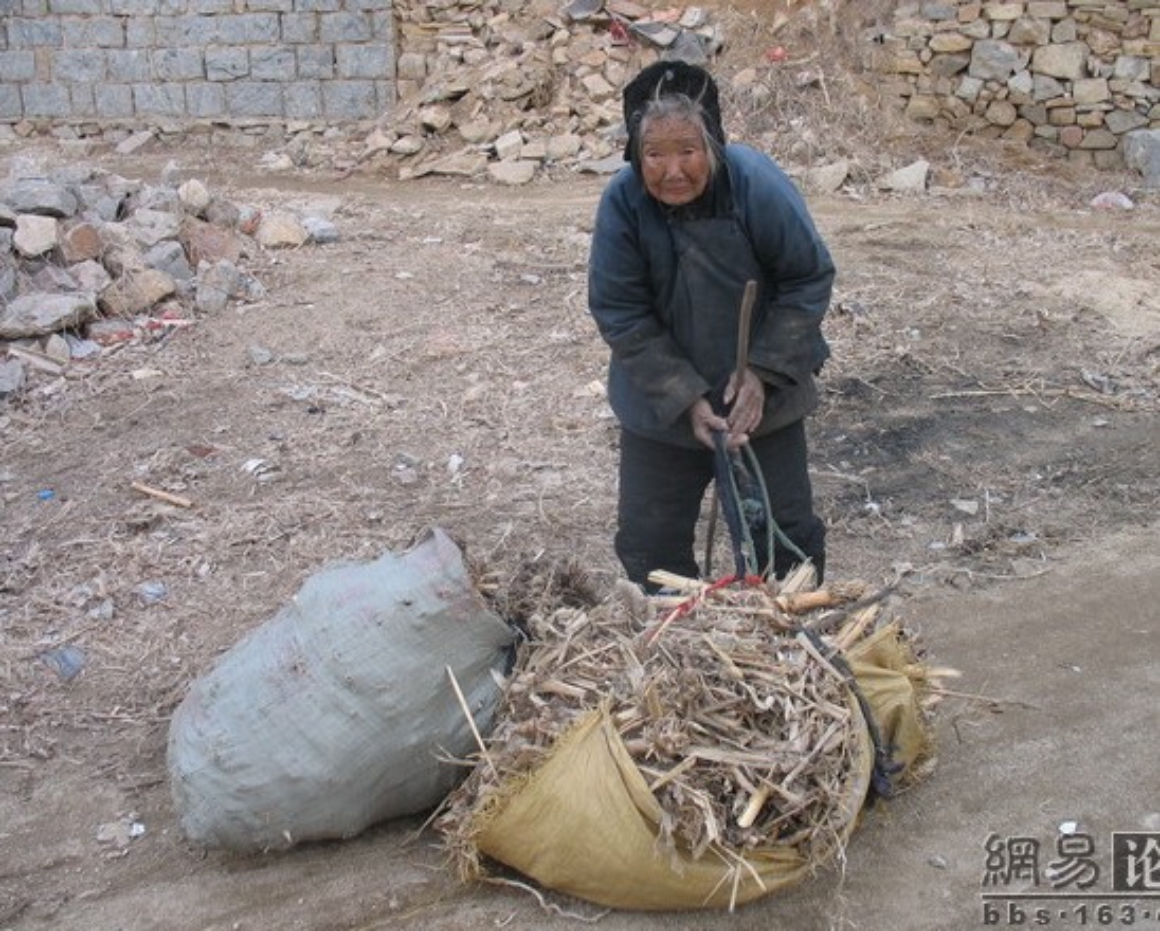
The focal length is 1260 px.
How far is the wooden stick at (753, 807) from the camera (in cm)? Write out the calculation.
Edges: (766, 786), (741, 828)
True size ≈ 9.2 cm
Size in the image = √((766 − 741)² + (828 − 786)²) = 49 px
Distance from the camera = focal length × true size / size in the image = 1260 × 9.2 / 49 = 236.6 cm
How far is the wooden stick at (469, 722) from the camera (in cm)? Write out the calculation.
Edges: (446, 666), (495, 777)
True size ≈ 26.1 cm
Size in the image = √((495 − 446)² + (777 − 666)²) = 121 px
Distance from the camera = focal length × true size / size in the image = 1260 × 26.1 / 121 = 271.8 cm
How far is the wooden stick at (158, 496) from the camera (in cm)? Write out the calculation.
Edges: (130, 485), (192, 505)
True size ≈ 24.7 cm
Size in the image = √((192 − 130)² + (505 − 485)²) = 65 px
Distance from the camera = focal length × true size / size in the image = 1260 × 24.7 / 65 = 478.8 cm
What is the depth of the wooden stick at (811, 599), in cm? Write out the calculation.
Edges: (779, 607), (837, 596)
True size ≈ 12.7 cm
Size in the image = √((837 − 779)² + (607 − 596)²) = 59 px
Distance from the camera = focal length × true size / size in the image = 1260 × 12.7 / 59 = 271.2 cm
